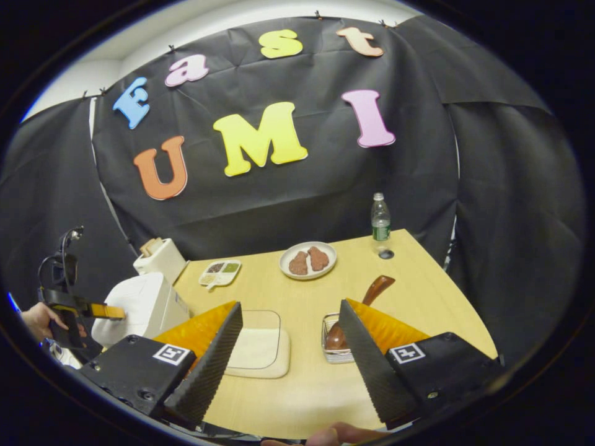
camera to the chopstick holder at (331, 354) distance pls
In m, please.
around 0.282 meters
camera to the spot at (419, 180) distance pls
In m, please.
around 0.790 meters
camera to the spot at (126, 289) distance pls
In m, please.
around 0.391 meters
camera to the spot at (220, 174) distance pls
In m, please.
around 0.807 meters
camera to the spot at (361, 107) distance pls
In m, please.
around 0.696 meters
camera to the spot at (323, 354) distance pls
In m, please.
around 0.332 meters
